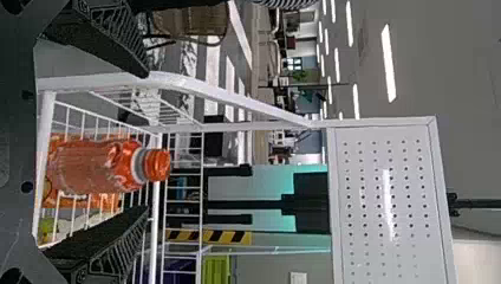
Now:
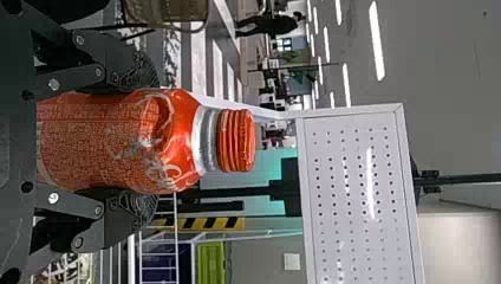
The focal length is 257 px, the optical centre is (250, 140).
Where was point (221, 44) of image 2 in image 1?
[234, 59]
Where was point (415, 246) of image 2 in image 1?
[450, 264]
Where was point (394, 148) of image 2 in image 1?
[427, 161]
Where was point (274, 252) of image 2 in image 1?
[281, 270]
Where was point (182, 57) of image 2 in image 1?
[197, 69]
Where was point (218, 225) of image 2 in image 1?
[224, 238]
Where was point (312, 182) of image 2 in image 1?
[342, 192]
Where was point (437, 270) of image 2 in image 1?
out of view
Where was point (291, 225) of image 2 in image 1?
[300, 242]
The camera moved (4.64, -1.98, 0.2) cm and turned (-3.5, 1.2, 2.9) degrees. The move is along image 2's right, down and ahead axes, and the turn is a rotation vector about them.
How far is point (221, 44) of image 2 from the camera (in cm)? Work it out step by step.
Match in image 1: (234, 59)
Lens distortion: small
Without the rotation = (234, 59) rotated by (3.5, -1.2, -2.9) degrees = (224, 42)
Shift in x = 224 − 221 = 3 px, too small to triangulate
Estimated depth ≈ 495.8 cm
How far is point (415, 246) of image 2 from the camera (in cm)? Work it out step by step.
Match in image 1: (450, 264)
Lens distortion: small
Without the rotation = (450, 264) rotated by (3.5, -1.2, -2.9) degrees = (442, 234)
Shift in x = 442 − 415 = 27 px
Pixels from centre = 442 − 250 = 192 px
Depth = (focal length × move right − pixels from centre × move ahead) / shift = (257 × 4.64 − 192 × 0.2) / 27 = (1192.48 − 38.4) / 27 = 1154.08 / 27 = 42.7 cm
